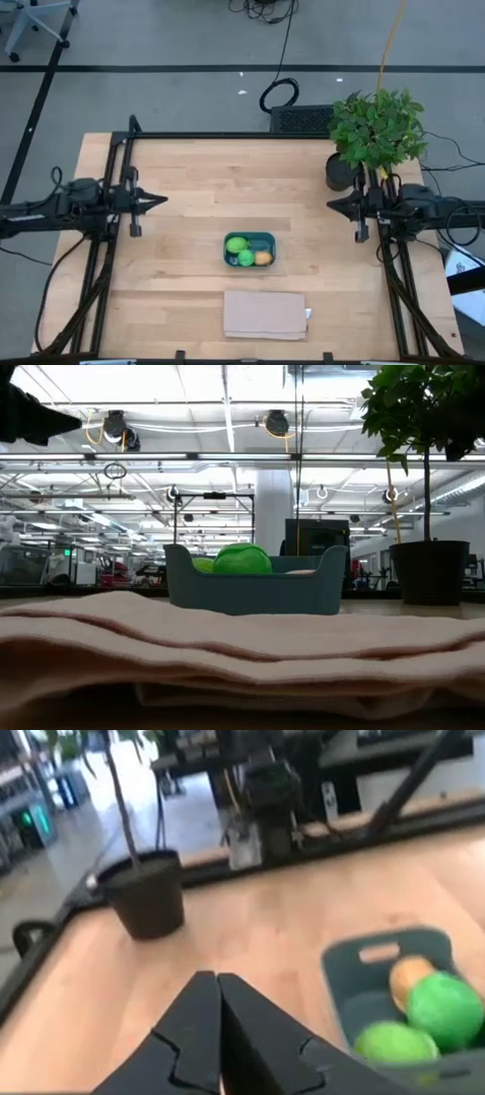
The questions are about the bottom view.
Check whether the spot at <130, 881> lies at a greater depth than the spot at <10, 899>.
No
Check whether the spot at <169, 937> lies at a greater depth than the spot at <103, 1043>.
Yes
Check whether the tupperware at pixel <349, 973> lies at a greater depth than the spot at <69, 1024>.
No
Check whether the spot at <193, 767> lies at a greater depth than the spot at <325, 1010>.
Yes
Kindly provide the distance between the spot at <10, 899> and the tupperware at pixel <349, 973>. Answer in m. Digits only.
3.947
